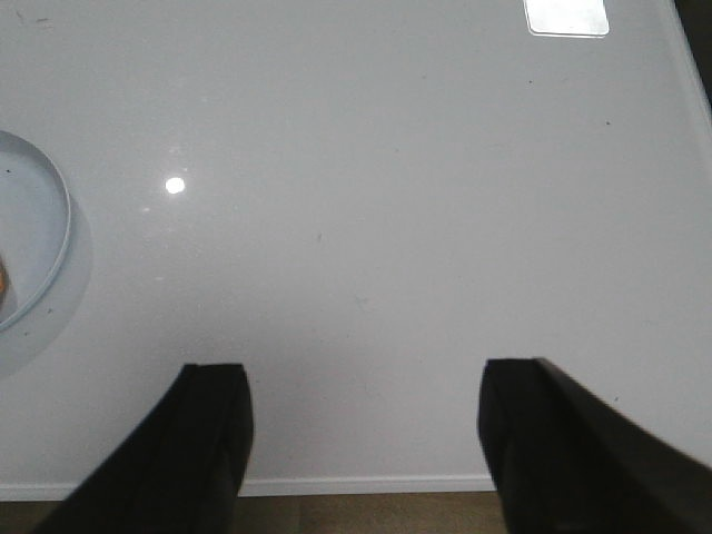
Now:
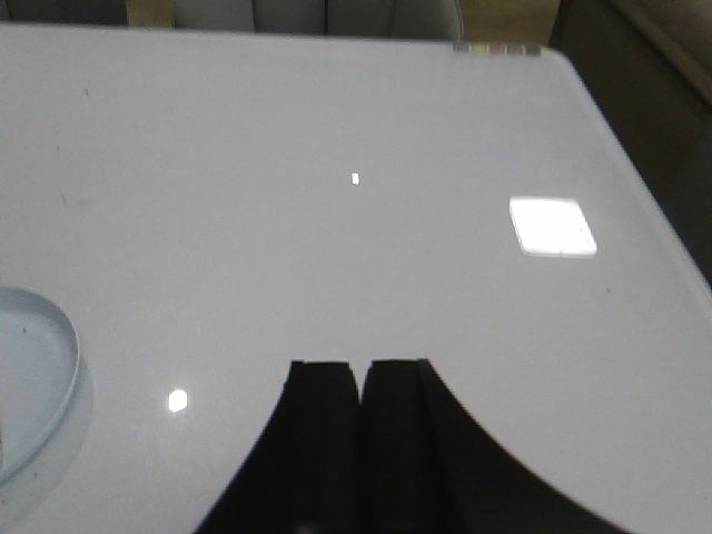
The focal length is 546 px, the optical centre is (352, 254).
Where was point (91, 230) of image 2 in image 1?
[56, 52]
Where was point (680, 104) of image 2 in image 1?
out of view
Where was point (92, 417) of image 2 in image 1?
[93, 258]
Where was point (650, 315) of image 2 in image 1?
[645, 149]
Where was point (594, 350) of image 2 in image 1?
[582, 188]
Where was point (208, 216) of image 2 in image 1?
[182, 33]
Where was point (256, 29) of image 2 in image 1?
out of view
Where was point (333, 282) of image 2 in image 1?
[321, 115]
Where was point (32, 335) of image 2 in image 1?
[17, 175]
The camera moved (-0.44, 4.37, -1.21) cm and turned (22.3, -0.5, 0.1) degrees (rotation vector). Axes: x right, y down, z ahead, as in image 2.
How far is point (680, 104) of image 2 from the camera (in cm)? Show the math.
Match in image 1: out of view, so can't triangulate
Depth ≈ 115.9 cm
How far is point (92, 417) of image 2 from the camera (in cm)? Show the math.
Match in image 1: (93, 258)
Lens distortion: small
Corrected for the turn = (93, 258) rotated by (-22.3, 0.5, -0.1) degrees = (78, 483)
Parallax in y = 483 − 417 = 66 px
Pixels from centre = 483 − 254 = 229 px
Depth = (focal length × move down − pixels from centre × move ahead) / parallax = (546 × 4.37 − 229 × (-1.21)) / 66 = (2386.02 − (-277.09)) / 66 = 2663.11 / 66 = 40.4 cm
